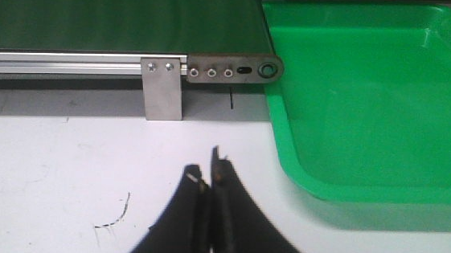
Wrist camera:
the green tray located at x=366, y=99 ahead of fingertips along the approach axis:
26.7 cm
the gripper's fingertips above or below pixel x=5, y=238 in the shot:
above
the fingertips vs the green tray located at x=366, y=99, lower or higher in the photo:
lower
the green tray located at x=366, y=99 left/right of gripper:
right
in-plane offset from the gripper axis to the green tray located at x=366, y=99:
right by 15.8 cm / down by 8.2 cm
